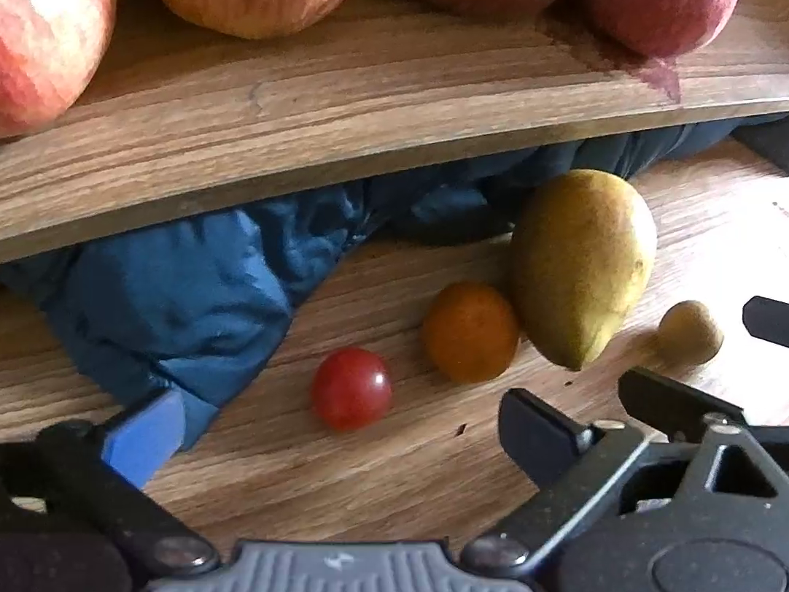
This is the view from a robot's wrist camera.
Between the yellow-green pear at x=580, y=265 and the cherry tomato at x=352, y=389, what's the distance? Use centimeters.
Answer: 7.8
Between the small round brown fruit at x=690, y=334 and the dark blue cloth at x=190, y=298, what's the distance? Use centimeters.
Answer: 18.0
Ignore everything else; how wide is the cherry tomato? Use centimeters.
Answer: 2.4
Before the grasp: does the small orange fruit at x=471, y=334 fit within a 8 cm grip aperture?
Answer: yes
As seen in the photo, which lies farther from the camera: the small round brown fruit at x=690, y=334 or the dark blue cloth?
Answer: small round brown fruit
